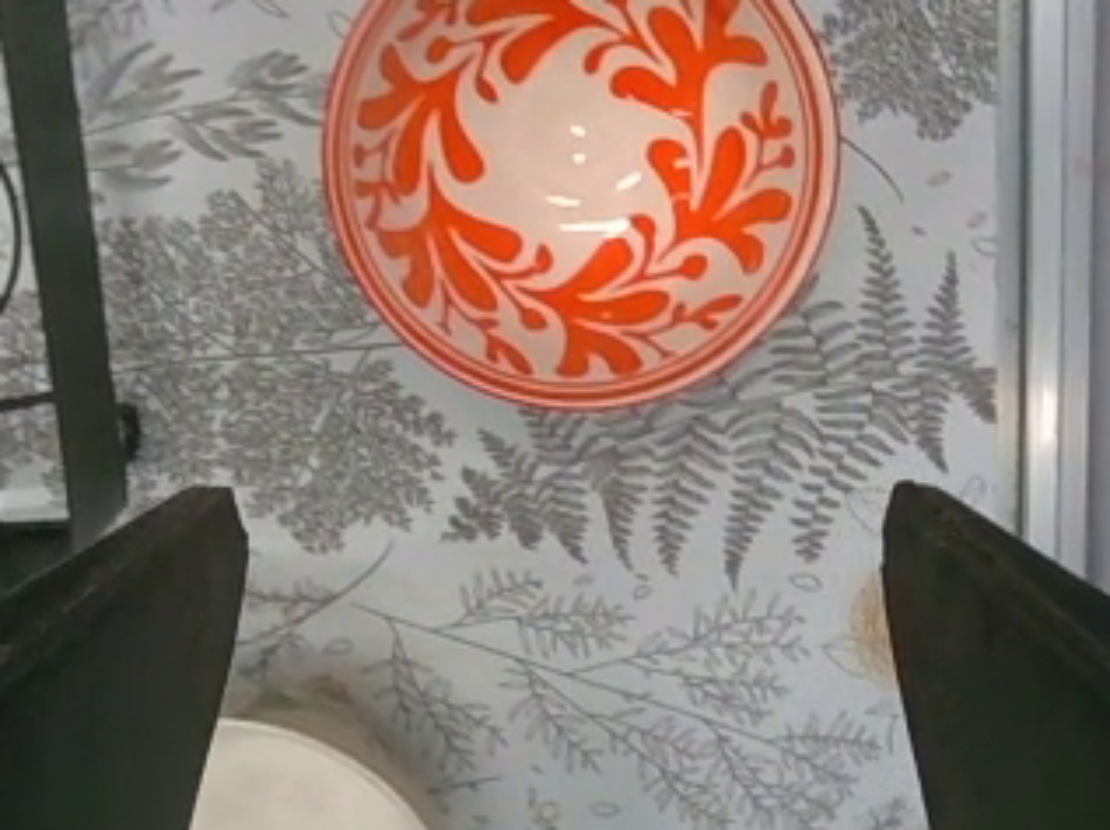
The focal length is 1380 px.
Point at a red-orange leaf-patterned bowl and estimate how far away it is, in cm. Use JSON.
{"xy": [583, 103], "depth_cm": 34.6}
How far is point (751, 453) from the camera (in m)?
0.38
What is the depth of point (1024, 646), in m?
0.10
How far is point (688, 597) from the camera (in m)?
0.39
